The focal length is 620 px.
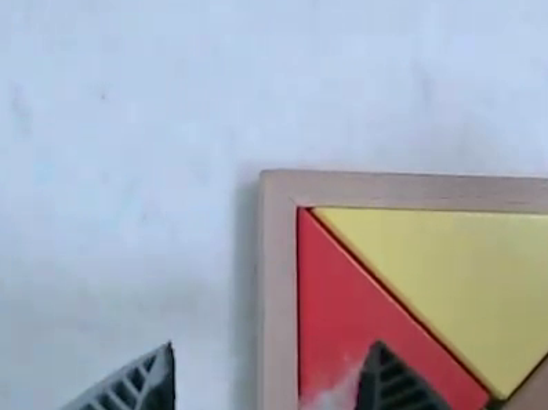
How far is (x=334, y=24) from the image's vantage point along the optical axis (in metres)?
0.190

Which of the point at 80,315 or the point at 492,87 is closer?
the point at 80,315

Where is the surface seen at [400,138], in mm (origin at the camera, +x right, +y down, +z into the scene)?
(36, -19, 185)

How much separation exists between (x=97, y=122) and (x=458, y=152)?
0.337 feet

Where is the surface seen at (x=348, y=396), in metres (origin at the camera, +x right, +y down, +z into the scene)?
(0.019, 0.048, 0.156)

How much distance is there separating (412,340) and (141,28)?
11.3 cm

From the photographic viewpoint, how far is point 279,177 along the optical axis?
0.167m

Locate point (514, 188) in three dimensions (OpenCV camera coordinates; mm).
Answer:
(64, -4, 176)

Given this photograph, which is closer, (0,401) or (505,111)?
(0,401)

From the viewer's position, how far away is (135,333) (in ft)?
0.522

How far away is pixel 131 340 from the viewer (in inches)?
6.24

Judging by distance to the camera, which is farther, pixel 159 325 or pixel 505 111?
pixel 505 111

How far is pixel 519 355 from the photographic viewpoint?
0.539 feet

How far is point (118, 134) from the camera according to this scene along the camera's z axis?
0.171 m

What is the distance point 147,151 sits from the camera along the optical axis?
0.171 meters

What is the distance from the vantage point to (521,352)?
6.48 inches

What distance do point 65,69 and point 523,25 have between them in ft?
0.444

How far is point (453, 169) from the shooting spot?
185 mm

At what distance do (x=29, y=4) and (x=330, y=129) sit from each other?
0.300ft

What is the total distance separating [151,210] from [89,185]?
18 millimetres
